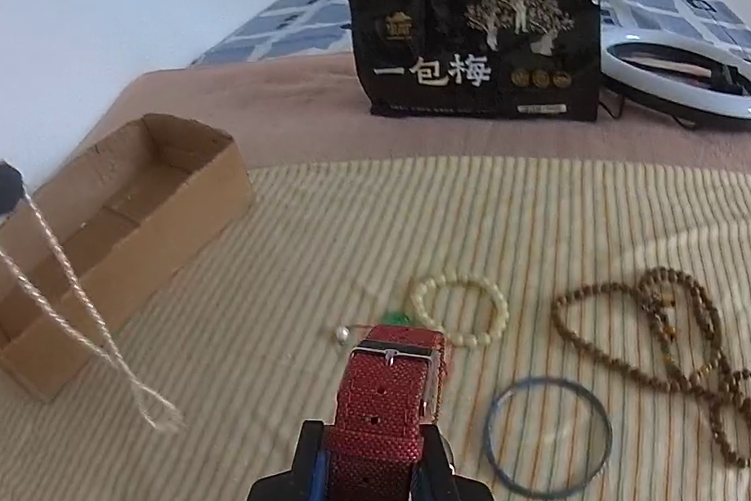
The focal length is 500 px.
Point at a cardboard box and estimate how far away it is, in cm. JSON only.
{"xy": [133, 206], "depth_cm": 44.7}
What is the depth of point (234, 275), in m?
0.371
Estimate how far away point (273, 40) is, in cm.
76.7
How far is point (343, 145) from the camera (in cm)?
46.5
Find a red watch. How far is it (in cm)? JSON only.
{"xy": [387, 398], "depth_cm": 10.7}
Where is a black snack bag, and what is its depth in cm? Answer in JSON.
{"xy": [441, 40], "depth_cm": 42.0}
